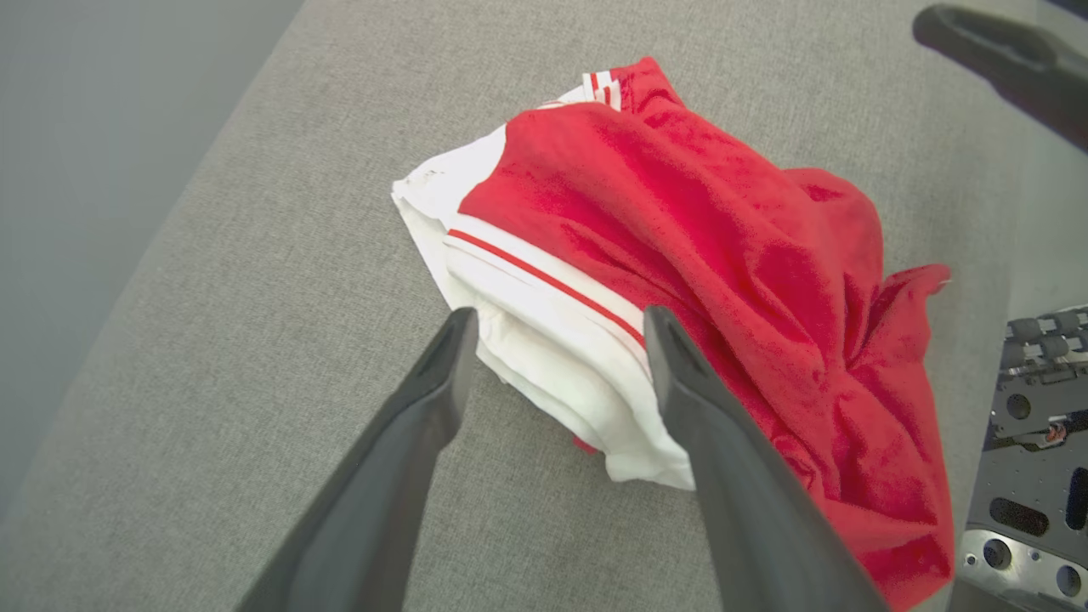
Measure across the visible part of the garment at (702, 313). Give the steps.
Physical size ~ 26.7 cm
Opposite edges: (446, 152), (943, 464)
Apparent size = sqrt((943 - 446)**2 + (464 - 152)**2) = 587 px
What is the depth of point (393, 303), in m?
0.213
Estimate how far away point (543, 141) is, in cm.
18.3
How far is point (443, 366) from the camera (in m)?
0.084
